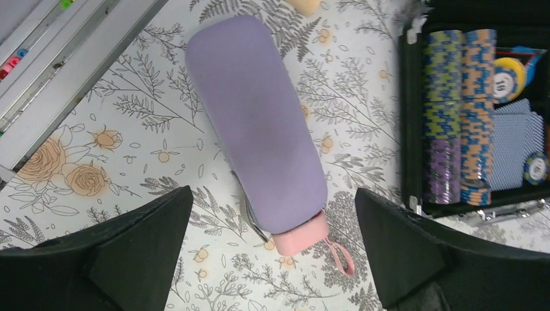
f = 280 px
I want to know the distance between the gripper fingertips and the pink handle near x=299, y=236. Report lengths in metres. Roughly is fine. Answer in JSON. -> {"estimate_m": 0.11}
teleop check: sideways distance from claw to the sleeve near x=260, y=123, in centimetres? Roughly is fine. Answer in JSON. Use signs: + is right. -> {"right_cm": -1}
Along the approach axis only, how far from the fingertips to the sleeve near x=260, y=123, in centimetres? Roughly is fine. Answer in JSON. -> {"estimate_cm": 8}
